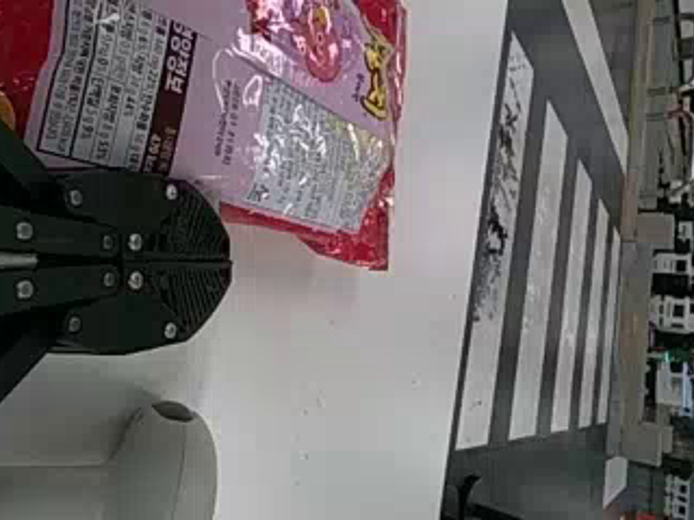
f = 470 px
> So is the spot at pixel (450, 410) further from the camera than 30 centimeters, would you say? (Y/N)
Y.
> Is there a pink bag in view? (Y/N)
Y.
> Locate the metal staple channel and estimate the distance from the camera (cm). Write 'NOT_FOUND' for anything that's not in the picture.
NOT_FOUND
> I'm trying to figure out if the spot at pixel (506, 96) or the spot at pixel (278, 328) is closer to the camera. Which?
The spot at pixel (278, 328).
